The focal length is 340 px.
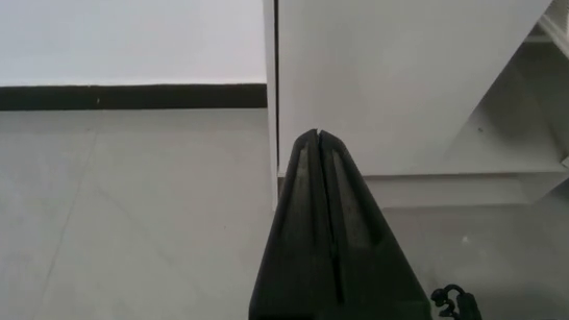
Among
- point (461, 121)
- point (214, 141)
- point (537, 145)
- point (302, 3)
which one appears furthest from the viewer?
point (214, 141)

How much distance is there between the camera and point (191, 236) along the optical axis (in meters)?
0.558

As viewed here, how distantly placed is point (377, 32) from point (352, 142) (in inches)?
6.07

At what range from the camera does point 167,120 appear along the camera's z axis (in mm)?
675

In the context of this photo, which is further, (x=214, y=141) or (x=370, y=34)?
(x=214, y=141)

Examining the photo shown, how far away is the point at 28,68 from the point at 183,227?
0.407 meters

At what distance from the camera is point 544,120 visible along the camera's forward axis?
0.526 meters

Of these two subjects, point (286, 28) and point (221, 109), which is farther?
point (221, 109)

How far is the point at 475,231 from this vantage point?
0.574 m

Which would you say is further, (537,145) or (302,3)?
(537,145)

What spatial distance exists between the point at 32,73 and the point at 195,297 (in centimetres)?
50.3

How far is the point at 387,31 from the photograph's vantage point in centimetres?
28.7

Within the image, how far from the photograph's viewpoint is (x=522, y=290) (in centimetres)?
52.8

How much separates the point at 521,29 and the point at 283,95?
221 millimetres

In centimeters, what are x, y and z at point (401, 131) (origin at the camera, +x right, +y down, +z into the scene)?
(13.9, -3.4, 40.1)

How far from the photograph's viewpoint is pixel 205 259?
0.539 metres

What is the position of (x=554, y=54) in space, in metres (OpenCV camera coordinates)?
(0.418, -0.163, 0.509)

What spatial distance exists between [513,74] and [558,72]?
0.079 meters

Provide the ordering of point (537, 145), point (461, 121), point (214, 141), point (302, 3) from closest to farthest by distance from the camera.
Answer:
point (302, 3) → point (461, 121) → point (537, 145) → point (214, 141)

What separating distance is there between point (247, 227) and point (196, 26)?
34.2 centimetres

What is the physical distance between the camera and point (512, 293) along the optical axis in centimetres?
52.5

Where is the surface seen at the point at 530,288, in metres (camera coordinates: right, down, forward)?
(0.393, 0.205, 0.530)

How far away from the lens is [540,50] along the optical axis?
0.537m
